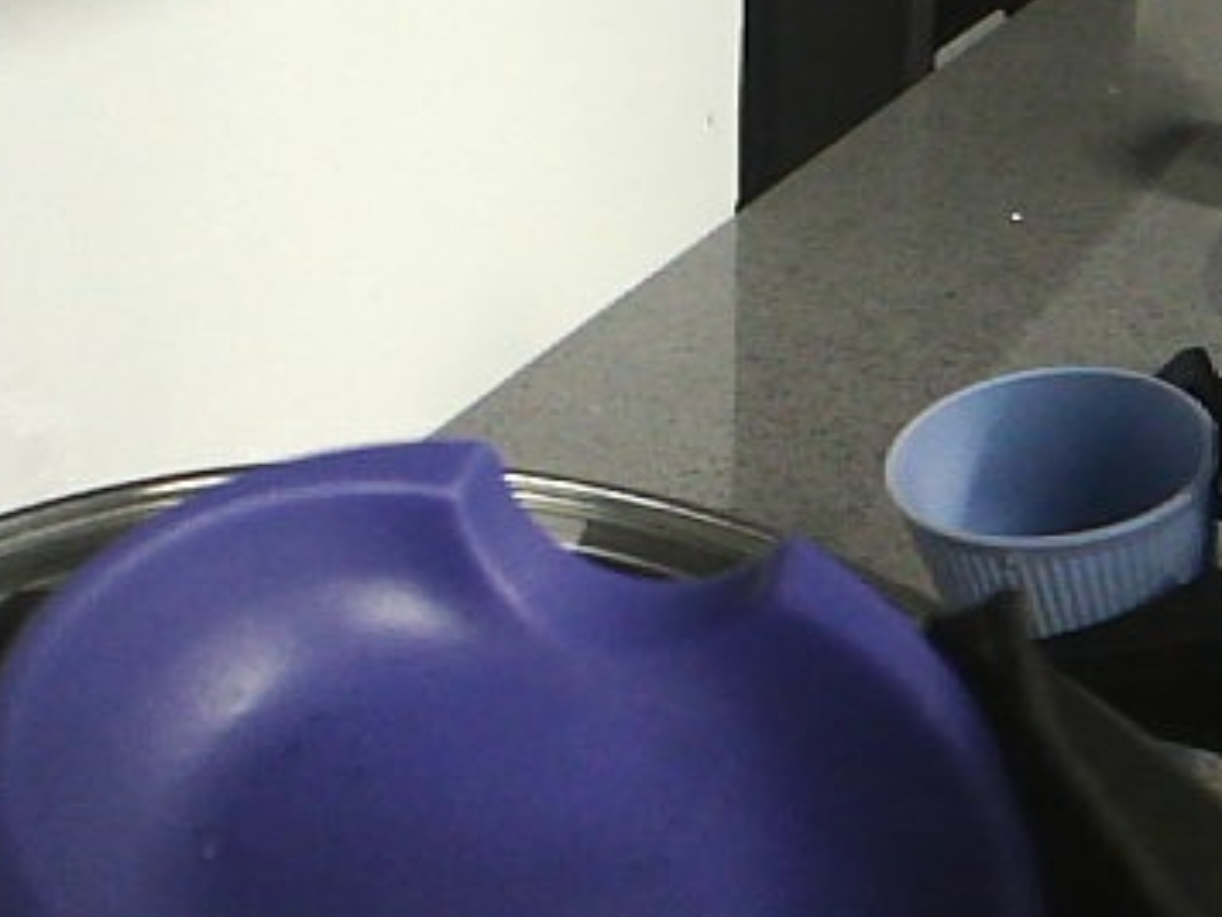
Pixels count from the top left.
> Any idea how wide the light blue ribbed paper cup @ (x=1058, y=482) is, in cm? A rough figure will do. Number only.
8
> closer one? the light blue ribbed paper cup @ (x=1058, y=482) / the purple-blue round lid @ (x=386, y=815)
purple-blue round lid
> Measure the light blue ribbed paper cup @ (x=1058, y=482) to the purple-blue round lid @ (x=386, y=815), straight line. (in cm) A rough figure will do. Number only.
43
